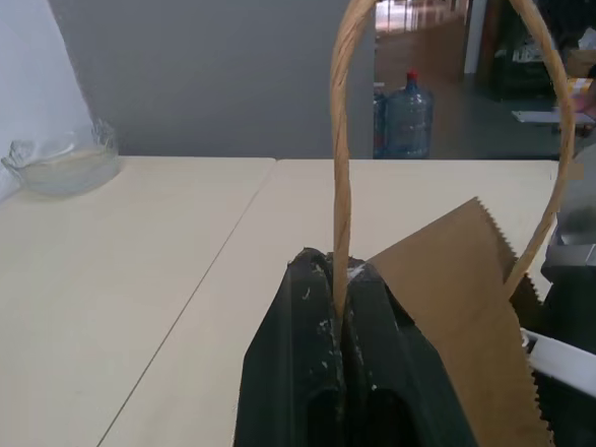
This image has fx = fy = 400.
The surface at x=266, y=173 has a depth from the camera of 23.1in.
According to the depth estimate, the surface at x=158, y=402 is 11.1in from the camera.
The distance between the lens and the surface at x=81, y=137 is 26.2in.
